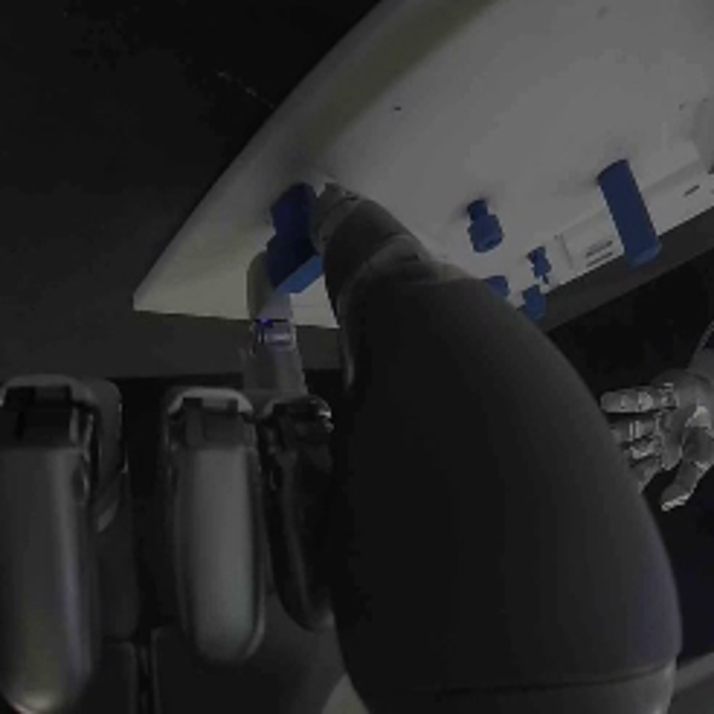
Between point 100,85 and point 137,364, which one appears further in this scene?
point 137,364

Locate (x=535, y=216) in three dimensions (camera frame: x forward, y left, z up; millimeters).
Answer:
(176, -88, 56)

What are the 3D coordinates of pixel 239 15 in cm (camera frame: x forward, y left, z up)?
(7.7, 2.8, 6.6)

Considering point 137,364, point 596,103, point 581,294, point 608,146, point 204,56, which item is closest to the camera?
point 204,56

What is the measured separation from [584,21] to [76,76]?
12.9cm

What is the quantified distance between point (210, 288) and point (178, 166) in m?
0.068

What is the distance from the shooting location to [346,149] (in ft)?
0.326

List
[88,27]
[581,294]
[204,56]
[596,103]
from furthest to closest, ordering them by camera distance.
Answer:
[581,294], [596,103], [204,56], [88,27]

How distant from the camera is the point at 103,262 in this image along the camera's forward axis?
13.7 cm

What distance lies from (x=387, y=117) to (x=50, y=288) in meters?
0.148

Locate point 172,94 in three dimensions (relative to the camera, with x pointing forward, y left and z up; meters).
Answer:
(0.089, 0.050, 0.057)

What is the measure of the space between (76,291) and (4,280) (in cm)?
3.4

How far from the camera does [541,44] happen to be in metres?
0.081

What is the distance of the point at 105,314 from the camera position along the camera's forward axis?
0.559ft

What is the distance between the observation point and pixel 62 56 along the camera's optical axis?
0.065m

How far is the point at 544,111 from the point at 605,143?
0.161 feet

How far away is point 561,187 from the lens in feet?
0.507

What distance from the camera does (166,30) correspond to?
0.073 m

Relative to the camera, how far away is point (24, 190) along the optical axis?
0.297ft

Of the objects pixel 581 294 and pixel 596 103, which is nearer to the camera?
pixel 596 103

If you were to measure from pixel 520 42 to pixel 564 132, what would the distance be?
50 mm

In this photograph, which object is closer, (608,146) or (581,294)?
(608,146)

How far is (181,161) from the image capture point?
0.364ft
